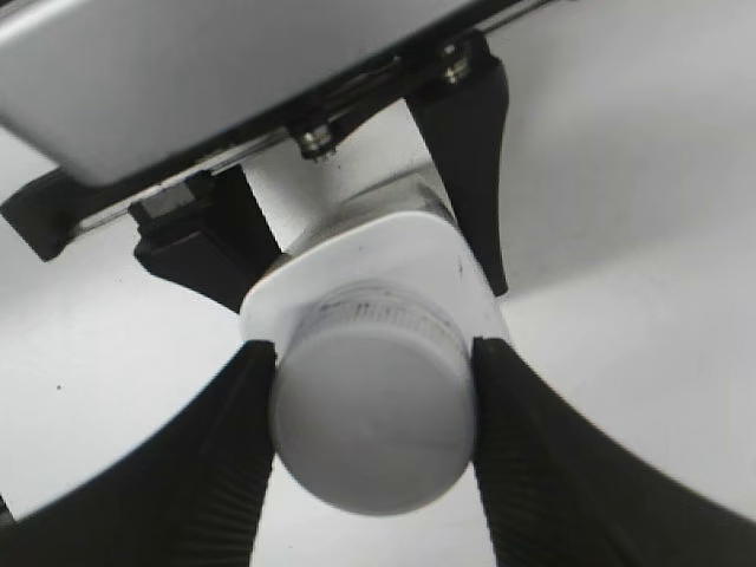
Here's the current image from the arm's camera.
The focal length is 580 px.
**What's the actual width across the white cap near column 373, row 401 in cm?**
I'd estimate 3.6 centimeters.

